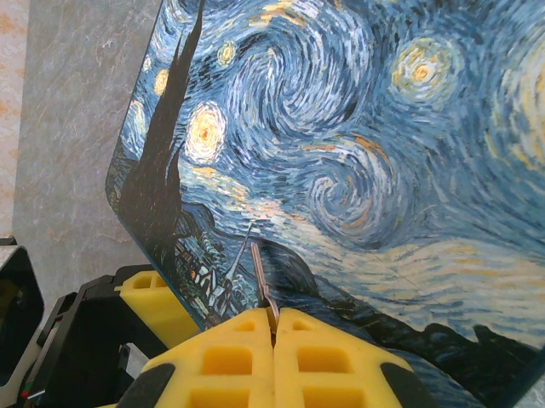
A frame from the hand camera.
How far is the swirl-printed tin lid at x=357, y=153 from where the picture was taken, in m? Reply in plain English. That's 0.083 m.
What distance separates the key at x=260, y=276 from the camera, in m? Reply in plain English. About 0.096 m from the camera.
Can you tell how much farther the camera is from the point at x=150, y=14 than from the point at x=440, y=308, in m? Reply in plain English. by 0.226 m
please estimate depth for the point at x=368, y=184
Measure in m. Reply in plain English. Around 0.081 m.
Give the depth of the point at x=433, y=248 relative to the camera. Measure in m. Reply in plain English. 0.071 m, roughly.
